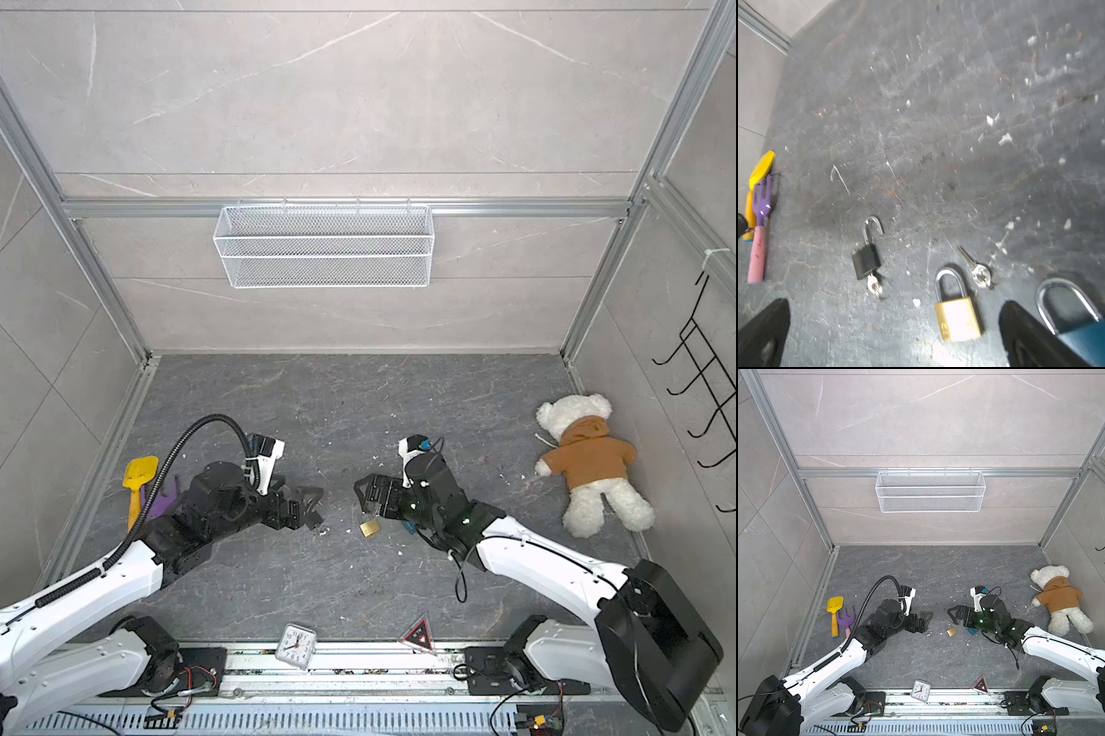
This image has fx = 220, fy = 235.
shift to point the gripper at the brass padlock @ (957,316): 5.3 centimeters to the right / 8.3 centimeters down
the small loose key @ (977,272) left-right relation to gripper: Right
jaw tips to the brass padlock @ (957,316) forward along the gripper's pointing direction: 5.3 centimeters
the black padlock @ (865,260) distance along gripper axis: 12.7 centimeters
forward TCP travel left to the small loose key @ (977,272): 7.2 centimeters
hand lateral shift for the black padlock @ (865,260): 3.2 centimeters to the left
